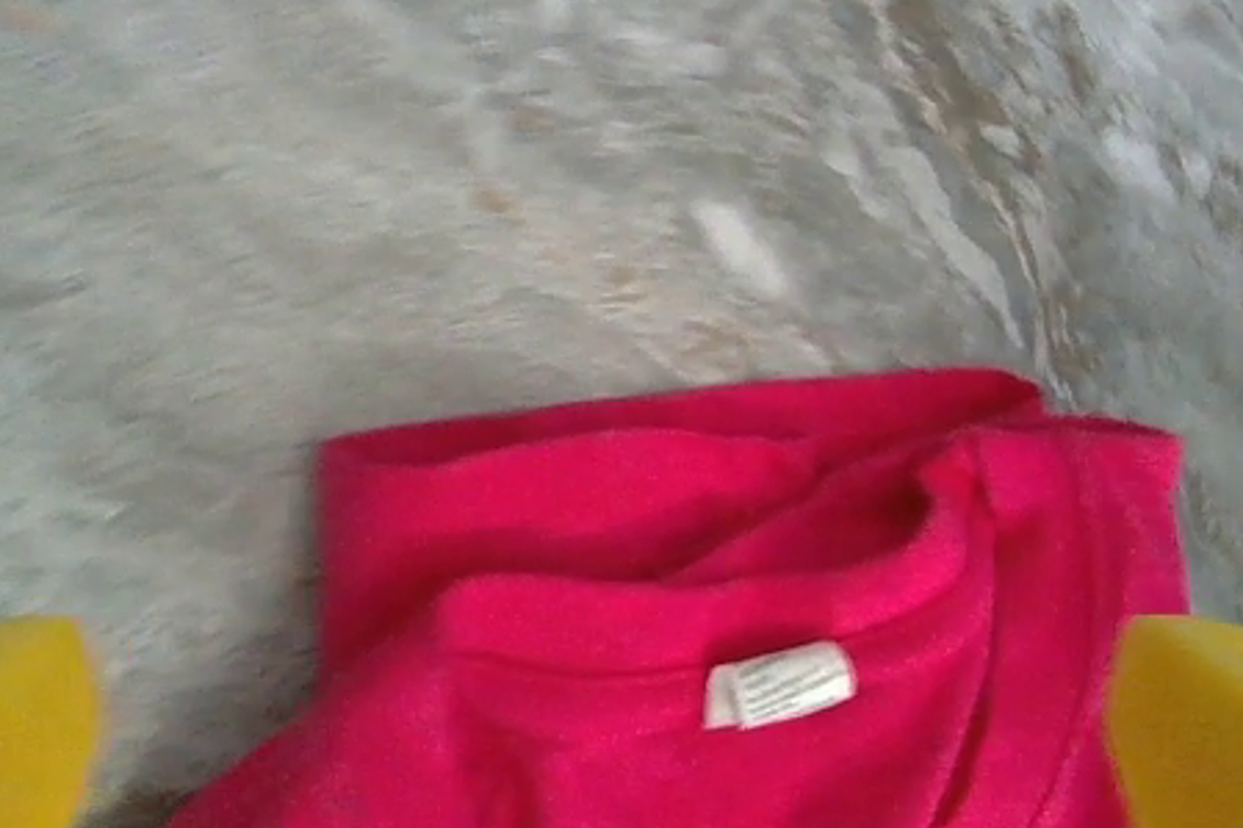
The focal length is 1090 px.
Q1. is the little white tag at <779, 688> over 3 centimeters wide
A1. No

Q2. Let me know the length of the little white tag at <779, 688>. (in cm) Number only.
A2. 3.1

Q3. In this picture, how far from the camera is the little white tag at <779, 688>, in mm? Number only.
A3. 215

